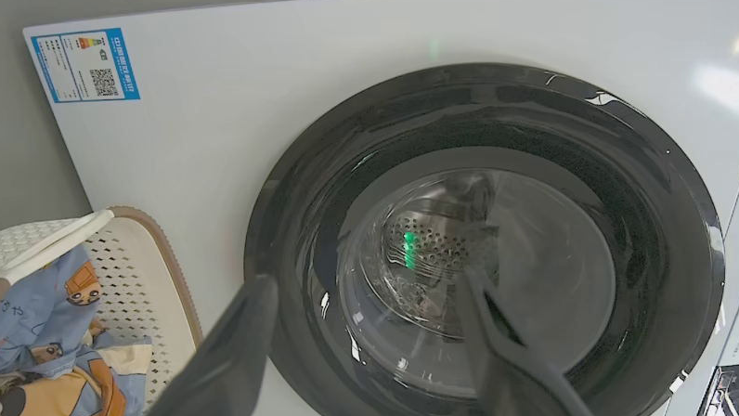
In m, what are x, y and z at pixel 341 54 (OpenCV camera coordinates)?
(-0.023, -0.127, 0.379)

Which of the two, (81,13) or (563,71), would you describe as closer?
(563,71)

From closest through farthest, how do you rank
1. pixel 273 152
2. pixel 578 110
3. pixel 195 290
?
pixel 578 110 → pixel 273 152 → pixel 195 290

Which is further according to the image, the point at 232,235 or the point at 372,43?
the point at 232,235

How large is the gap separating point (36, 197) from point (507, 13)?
487mm

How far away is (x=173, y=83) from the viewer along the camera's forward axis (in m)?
0.421

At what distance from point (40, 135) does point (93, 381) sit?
0.260 m

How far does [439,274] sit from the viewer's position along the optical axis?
513mm

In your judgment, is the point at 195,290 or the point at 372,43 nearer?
the point at 372,43

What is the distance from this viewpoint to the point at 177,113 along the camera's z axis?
434 millimetres

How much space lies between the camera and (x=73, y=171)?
1.693 feet

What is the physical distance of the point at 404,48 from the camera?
0.369 meters

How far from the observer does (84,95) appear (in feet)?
1.466

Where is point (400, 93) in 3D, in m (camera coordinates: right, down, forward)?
(0.025, -0.090, 0.362)

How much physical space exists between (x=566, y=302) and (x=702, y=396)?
0.189 metres

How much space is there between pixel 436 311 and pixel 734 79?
360mm

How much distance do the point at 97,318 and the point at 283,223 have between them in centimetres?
26.4

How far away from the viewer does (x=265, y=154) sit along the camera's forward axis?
43.5 cm

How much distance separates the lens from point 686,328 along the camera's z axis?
404mm

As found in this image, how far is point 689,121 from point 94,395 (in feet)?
1.955

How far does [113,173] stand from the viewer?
19.05 inches

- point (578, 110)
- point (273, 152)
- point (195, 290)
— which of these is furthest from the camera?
point (195, 290)

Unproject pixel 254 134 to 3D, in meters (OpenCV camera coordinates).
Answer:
(-0.106, -0.068, 0.428)
